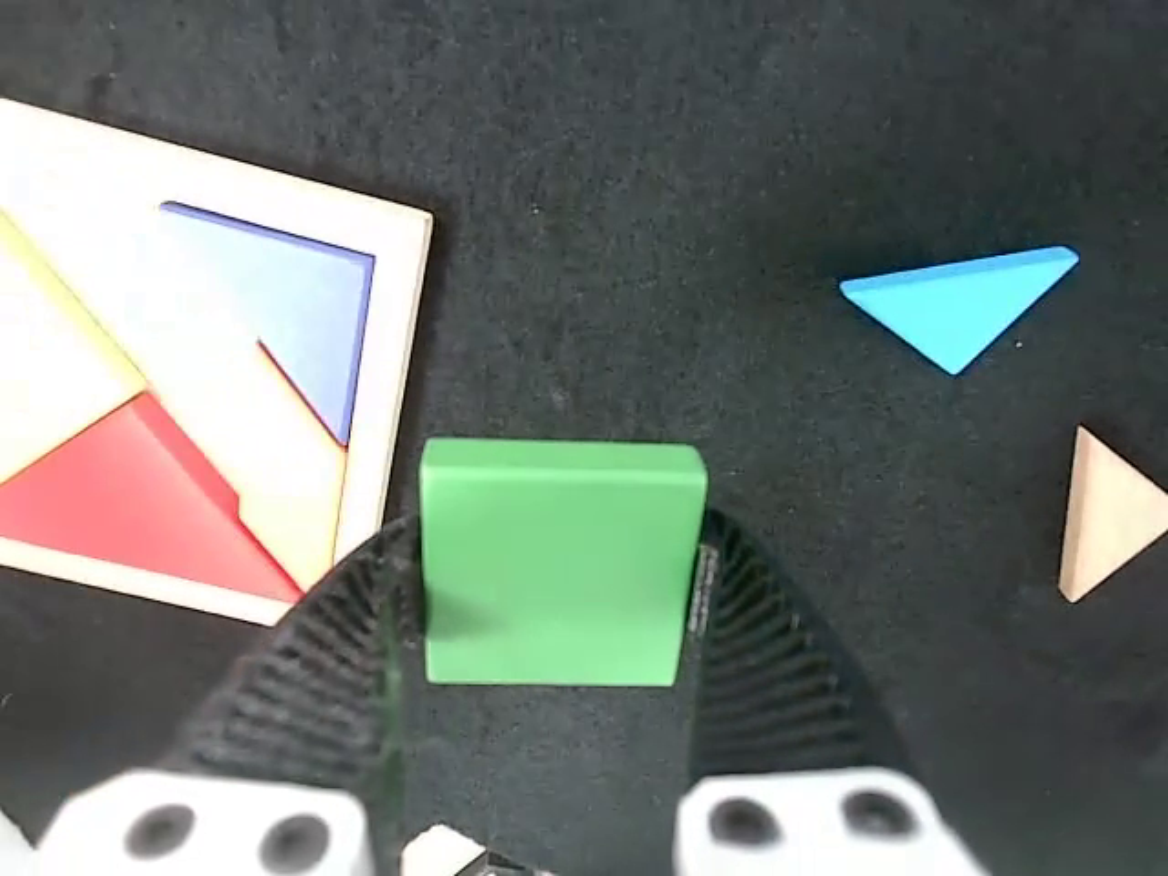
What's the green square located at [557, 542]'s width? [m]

0.039 meters.

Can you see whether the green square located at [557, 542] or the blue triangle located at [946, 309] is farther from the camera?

The blue triangle.

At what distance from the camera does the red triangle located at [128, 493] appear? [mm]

211 millimeters.

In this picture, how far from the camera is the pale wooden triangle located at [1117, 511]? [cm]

20.8 centimeters.

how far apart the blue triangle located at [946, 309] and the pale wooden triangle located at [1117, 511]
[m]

0.076 meters.

